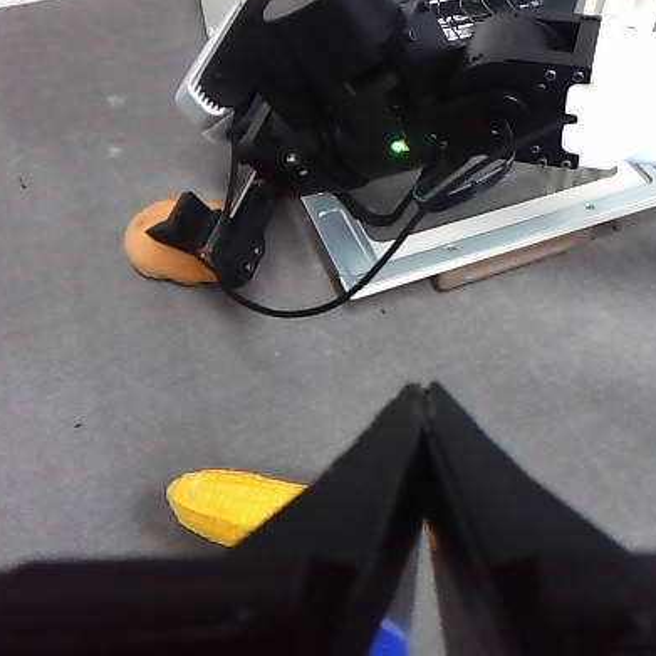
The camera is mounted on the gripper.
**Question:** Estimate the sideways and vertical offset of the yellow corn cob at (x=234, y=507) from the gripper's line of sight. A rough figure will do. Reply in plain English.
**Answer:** 106 mm to the left and 212 mm down in the tool frame.

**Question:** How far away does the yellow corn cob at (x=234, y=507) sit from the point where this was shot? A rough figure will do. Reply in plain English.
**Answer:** Around 428 mm.

